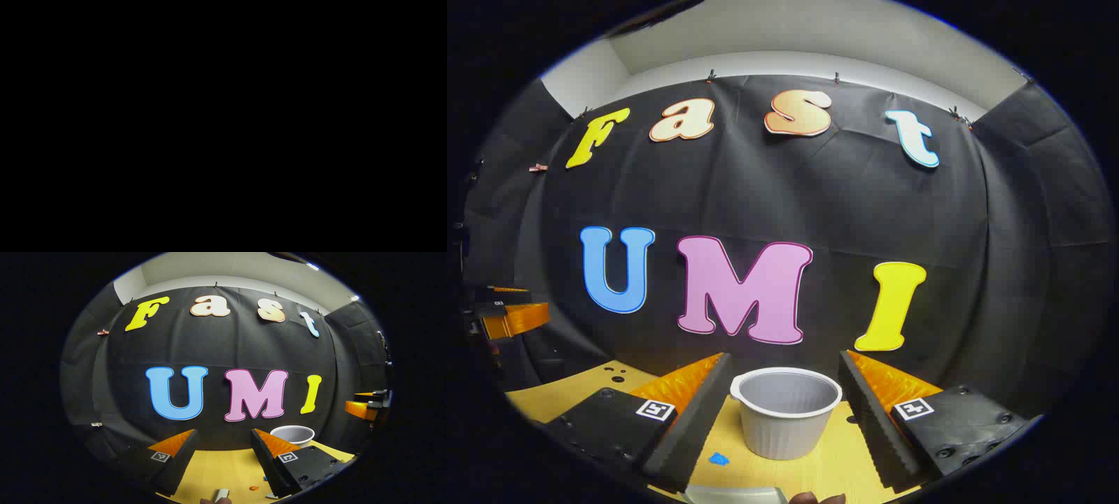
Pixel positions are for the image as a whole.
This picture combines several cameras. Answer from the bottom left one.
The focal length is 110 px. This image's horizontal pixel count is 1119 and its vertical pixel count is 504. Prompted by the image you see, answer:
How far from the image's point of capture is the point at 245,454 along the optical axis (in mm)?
504

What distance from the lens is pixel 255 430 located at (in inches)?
5.16

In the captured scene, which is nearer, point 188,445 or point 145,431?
point 188,445

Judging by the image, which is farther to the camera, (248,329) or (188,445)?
(248,329)

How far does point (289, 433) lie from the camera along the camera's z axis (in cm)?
48.9

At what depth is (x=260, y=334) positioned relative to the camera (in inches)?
19.51

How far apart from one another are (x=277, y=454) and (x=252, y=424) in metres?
0.505

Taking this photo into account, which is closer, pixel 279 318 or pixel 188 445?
pixel 188 445

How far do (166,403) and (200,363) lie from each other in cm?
27.2

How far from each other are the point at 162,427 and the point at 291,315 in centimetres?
108.0

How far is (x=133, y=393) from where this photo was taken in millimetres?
460

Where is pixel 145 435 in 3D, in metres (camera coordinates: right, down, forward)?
(-0.495, 0.397, 0.494)

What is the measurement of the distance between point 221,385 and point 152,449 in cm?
42.8

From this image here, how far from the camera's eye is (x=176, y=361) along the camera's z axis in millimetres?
468

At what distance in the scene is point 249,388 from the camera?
0.501 m

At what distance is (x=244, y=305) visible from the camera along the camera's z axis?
19.07 inches

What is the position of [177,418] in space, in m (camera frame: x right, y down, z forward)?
(-0.226, 0.216, 0.484)
